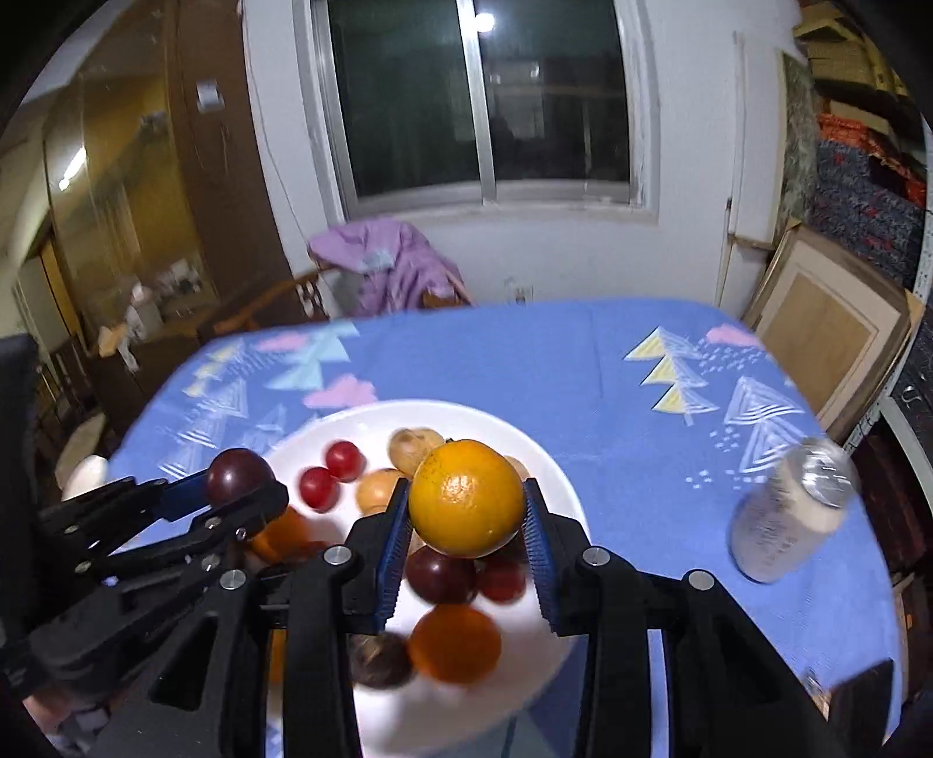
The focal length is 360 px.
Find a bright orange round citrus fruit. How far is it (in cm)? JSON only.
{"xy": [467, 496], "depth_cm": 10.1}
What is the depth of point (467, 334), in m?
0.410
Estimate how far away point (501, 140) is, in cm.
100.1
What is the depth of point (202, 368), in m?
0.453
